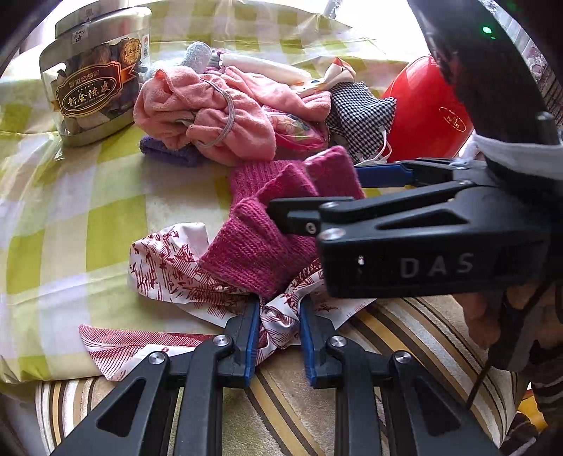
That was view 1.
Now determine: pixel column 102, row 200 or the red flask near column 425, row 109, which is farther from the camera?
red flask near column 425, row 109
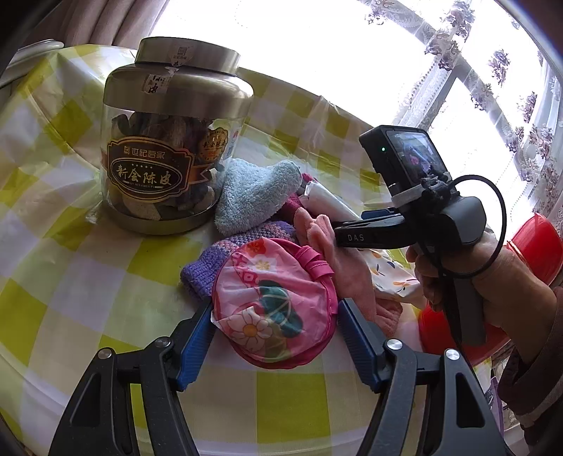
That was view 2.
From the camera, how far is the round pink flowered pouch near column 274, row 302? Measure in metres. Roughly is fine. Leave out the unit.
0.10
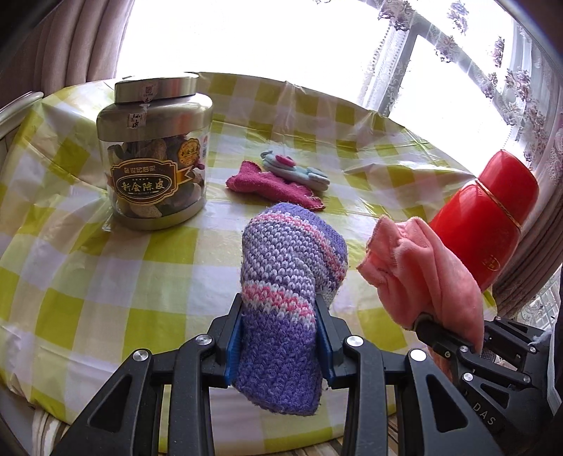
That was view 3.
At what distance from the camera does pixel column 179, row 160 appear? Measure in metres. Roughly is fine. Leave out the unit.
0.19
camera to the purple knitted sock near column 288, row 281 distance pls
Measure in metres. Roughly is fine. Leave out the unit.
0.10
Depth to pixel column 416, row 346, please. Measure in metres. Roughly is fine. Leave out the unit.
0.19
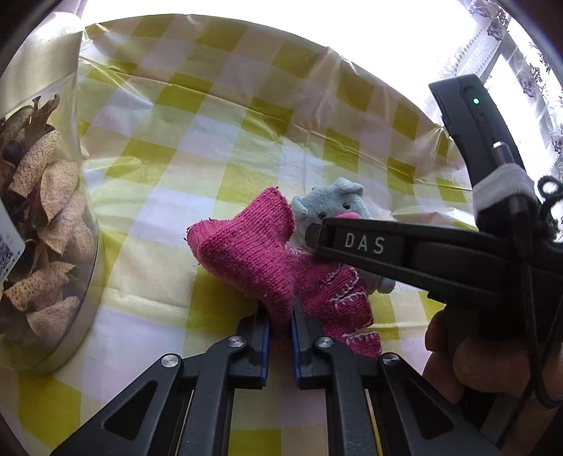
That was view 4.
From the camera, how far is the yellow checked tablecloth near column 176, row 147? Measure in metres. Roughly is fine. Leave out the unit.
0.19
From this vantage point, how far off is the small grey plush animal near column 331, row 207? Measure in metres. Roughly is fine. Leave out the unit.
0.14
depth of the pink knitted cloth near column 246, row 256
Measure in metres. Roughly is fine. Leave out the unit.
0.09
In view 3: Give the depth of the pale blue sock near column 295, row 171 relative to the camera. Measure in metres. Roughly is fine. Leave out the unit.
0.35
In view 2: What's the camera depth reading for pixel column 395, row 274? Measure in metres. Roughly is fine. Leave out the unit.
0.25
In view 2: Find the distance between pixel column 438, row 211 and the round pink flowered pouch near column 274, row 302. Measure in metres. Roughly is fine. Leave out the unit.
0.12
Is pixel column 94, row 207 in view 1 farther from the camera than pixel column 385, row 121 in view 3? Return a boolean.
False
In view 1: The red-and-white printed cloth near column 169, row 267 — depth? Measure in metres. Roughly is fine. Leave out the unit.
0.10
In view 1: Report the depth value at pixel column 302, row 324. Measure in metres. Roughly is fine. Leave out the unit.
0.09
